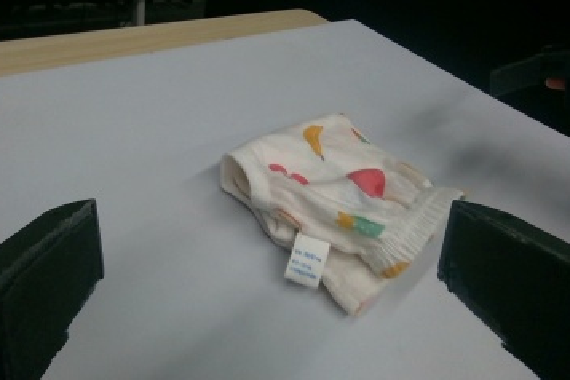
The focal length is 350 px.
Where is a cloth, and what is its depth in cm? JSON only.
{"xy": [336, 192], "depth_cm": 23.2}
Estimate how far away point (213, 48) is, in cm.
39.2
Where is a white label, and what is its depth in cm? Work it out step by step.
Position in the image: (307, 259)
Edge pixels: (300, 283), (314, 239)
Apparent size = sqrt((314 - 300)^2 + (283 - 239)^2) = 46 px
Physical size: about 2.7 cm
Depth = focal length * physical size / apparent size = 350 * 2.7 / 46 = 20.5 cm
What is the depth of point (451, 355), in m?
0.195
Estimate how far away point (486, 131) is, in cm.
40.5
